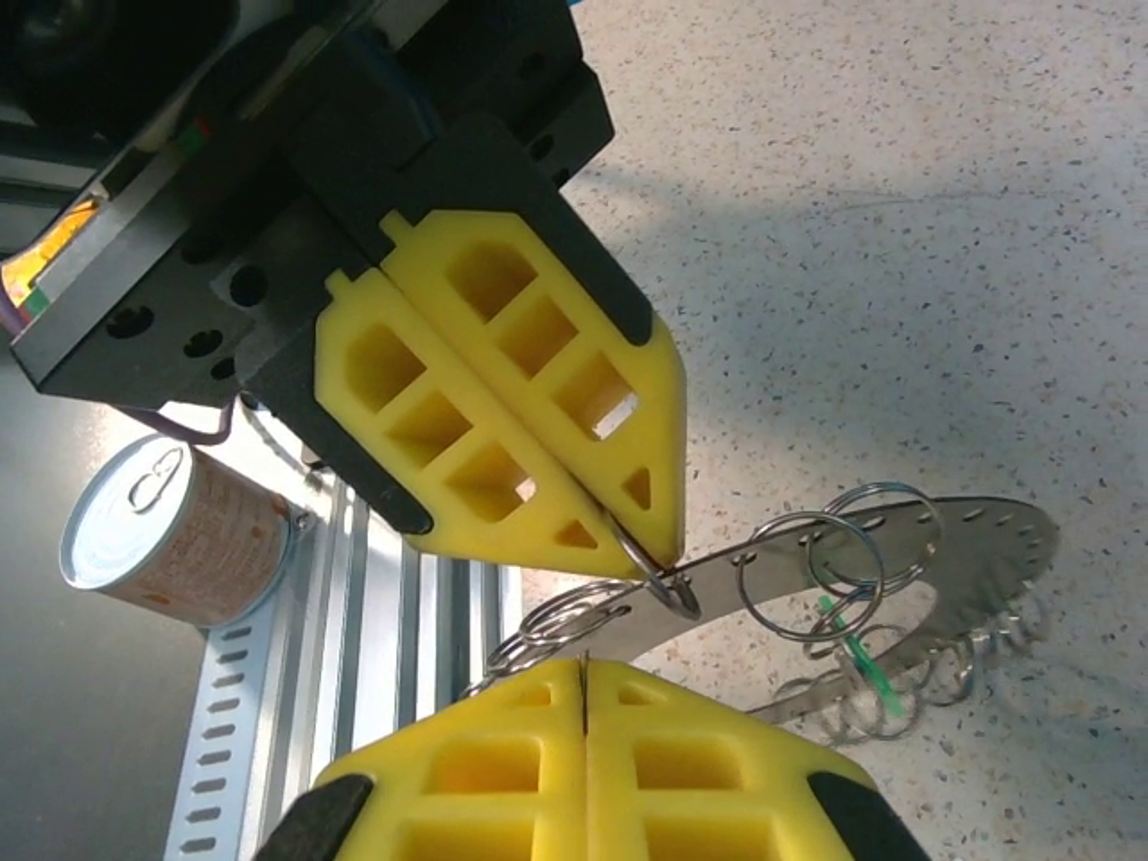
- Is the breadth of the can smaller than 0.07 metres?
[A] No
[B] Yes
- A
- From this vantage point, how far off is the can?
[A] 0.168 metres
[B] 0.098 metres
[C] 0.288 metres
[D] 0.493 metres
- C
